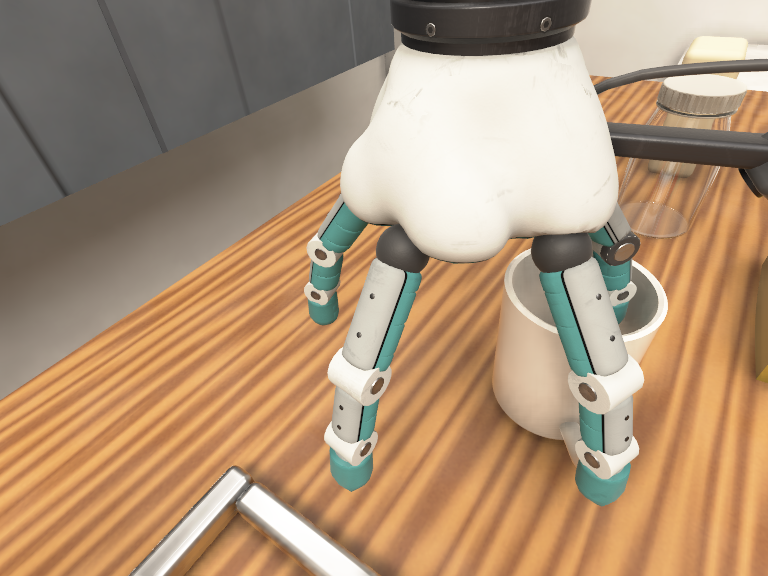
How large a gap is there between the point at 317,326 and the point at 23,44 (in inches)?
17.69

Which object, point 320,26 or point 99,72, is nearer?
point 99,72

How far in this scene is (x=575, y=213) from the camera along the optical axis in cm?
13.0

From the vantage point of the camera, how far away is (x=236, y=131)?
1.084m

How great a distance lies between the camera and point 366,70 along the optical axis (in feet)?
4.665

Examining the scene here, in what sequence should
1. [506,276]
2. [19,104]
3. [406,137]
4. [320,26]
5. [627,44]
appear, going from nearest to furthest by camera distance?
1. [406,137]
2. [506,276]
3. [19,104]
4. [320,26]
5. [627,44]

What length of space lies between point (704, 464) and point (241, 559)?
0.265m

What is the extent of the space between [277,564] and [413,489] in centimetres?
8.2

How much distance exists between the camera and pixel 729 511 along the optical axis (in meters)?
0.226

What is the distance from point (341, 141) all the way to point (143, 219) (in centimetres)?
70.7

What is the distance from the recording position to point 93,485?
262 millimetres

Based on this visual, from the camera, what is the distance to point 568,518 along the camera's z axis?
0.229 m

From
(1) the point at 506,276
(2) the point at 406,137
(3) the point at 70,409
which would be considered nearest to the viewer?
(2) the point at 406,137

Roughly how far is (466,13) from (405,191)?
0.160 feet

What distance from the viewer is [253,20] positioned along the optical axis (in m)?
0.663

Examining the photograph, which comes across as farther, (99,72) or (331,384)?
(99,72)

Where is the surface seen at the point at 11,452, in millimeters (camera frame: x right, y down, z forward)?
(-248, 110, 284)

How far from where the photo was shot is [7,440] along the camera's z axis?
0.954ft

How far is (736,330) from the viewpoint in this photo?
31.7 centimetres

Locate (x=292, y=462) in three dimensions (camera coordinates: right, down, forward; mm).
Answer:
(-57, 108, 264)

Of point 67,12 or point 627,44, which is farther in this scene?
point 627,44

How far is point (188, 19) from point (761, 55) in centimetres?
110.5

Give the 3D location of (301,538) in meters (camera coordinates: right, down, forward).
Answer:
(-0.042, 0.127, 0.216)
